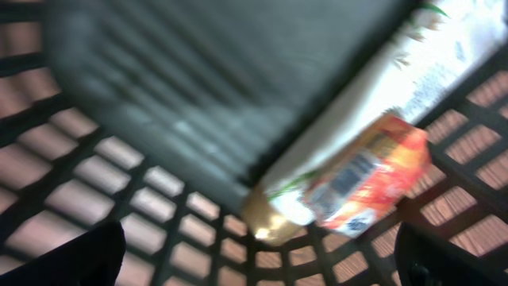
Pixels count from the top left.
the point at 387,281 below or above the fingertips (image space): below
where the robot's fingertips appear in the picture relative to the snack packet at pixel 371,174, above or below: below
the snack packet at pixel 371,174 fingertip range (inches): 3.1
